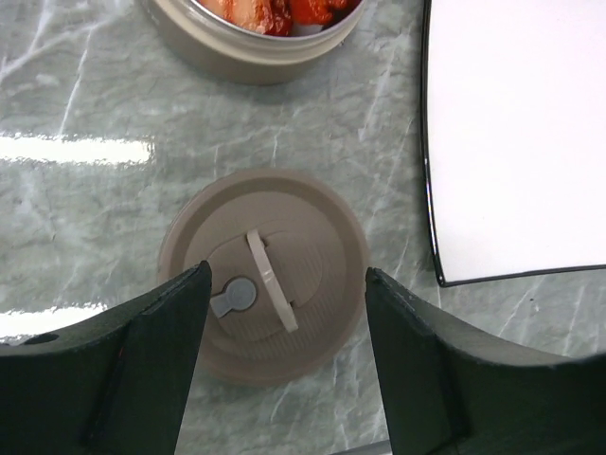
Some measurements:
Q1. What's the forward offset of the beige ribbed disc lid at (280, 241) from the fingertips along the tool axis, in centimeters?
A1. 4

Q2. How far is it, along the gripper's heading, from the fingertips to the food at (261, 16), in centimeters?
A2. 10

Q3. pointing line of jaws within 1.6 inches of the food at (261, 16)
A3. No

